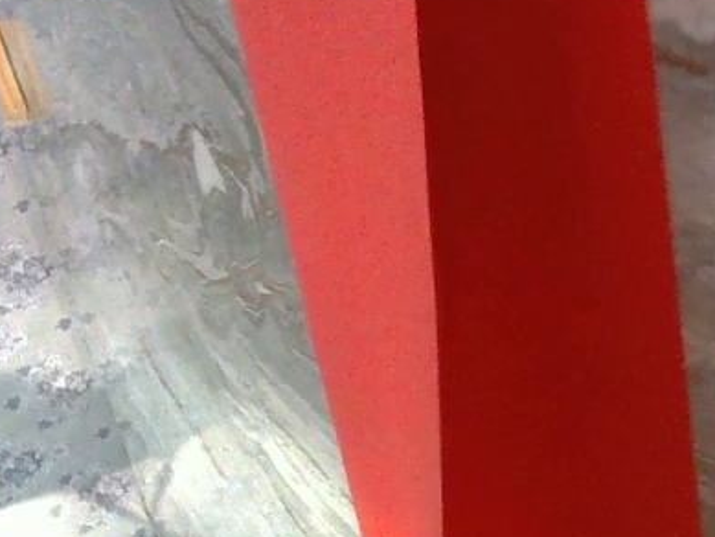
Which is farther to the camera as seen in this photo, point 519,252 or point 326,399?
point 326,399

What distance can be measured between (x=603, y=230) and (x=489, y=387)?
24 millimetres

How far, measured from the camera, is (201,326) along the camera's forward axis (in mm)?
263

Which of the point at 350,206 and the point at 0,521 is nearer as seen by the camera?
the point at 350,206

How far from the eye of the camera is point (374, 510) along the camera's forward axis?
15.9 cm

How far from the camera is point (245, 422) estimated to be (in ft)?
0.815

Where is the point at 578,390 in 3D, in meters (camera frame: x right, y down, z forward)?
(0.025, 0.014, 0.080)

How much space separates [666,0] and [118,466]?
0.758 meters

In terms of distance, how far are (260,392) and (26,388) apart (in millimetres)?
558

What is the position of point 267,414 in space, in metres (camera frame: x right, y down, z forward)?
(-0.027, 0.045, 0.220)

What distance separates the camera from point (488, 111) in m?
0.077

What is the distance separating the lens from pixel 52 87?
388mm

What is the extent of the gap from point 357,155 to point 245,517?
0.227m

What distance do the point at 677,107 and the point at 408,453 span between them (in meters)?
0.086

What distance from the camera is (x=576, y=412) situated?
0.263ft

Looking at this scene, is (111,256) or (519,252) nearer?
(519,252)

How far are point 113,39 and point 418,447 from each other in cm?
18.1

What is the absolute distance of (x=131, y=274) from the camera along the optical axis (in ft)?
1.176

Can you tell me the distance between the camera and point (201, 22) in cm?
16.8

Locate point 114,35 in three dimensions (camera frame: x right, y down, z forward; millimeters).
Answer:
(-76, -73, 241)

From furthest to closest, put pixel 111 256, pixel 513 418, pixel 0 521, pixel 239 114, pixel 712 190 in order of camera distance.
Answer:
1. pixel 0 521
2. pixel 111 256
3. pixel 239 114
4. pixel 513 418
5. pixel 712 190

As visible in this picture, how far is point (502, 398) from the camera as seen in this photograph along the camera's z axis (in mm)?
85

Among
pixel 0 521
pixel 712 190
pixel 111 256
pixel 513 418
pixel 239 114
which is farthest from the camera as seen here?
pixel 0 521
